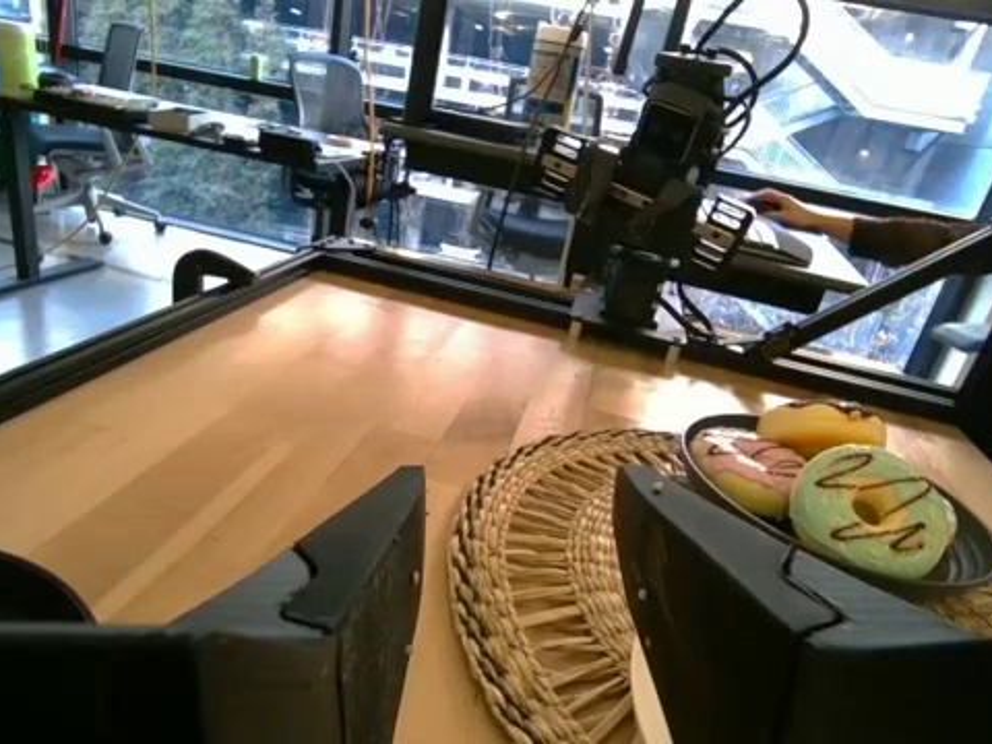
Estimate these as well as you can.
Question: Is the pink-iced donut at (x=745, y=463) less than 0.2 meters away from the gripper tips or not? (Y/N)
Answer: N

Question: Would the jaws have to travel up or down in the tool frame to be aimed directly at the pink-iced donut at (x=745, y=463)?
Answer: The gripper should go down.

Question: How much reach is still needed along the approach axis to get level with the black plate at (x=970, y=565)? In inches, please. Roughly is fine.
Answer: Roughly 9 inches ahead of the tips.

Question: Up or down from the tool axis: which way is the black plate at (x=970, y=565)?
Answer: Go down.

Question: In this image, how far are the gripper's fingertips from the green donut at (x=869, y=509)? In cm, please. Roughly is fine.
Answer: About 36 centimeters from the green donut at (x=869, y=509).

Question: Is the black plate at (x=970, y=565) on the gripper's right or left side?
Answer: Easy: right.

